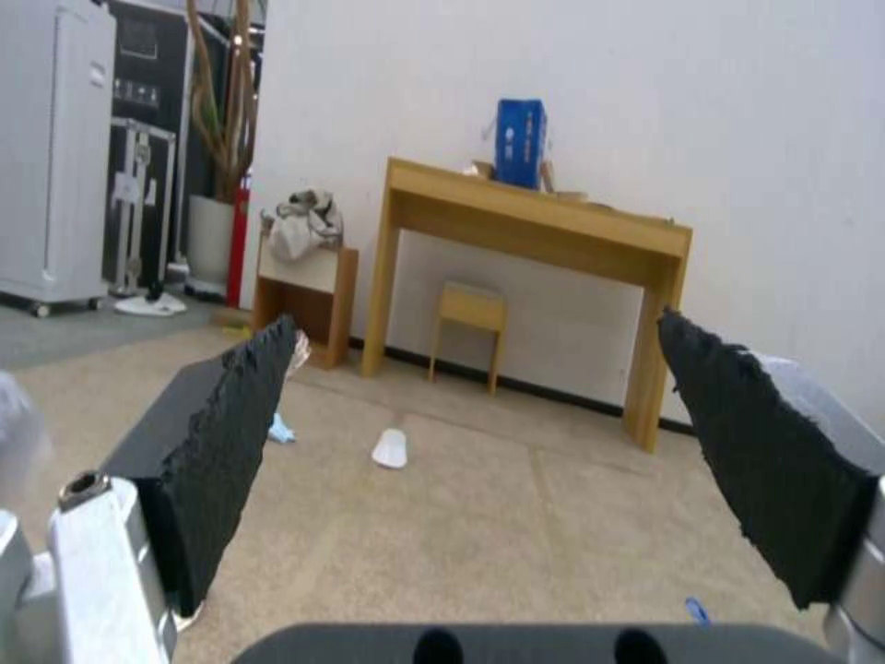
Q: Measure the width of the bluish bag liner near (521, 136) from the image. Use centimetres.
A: 21.7
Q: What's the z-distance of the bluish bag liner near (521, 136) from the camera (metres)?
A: 2.032
